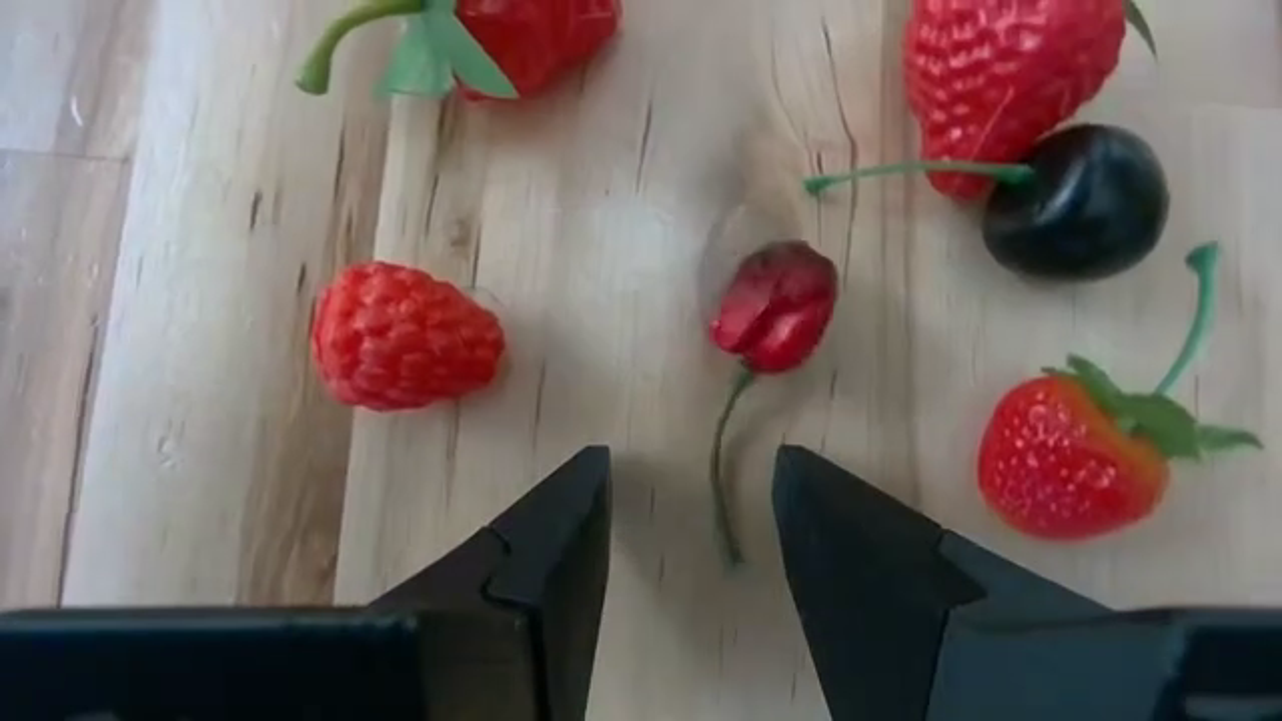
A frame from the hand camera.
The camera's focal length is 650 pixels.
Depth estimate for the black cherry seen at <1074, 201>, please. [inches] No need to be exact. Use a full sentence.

In camera coordinates, the black cherry seen at <1074, 201> has a depth of 4 in.

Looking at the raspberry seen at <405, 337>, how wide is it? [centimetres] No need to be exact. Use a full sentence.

The raspberry seen at <405, 337> has a width of 3 cm.

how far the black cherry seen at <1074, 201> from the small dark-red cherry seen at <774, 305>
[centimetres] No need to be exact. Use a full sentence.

The 3D distance between the black cherry seen at <1074, 201> and the small dark-red cherry seen at <774, 305> comes to 5 cm.

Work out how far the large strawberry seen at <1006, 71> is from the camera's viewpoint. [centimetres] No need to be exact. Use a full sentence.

The camera is separated from the large strawberry seen at <1006, 71> by 10 cm.

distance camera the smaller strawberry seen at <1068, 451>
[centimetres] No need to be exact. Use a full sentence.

The distance from the camera to the smaller strawberry seen at <1068, 451> is 10 cm.

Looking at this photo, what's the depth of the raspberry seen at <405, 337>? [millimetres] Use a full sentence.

The raspberry seen at <405, 337> has a depth from the camera of 95 mm.

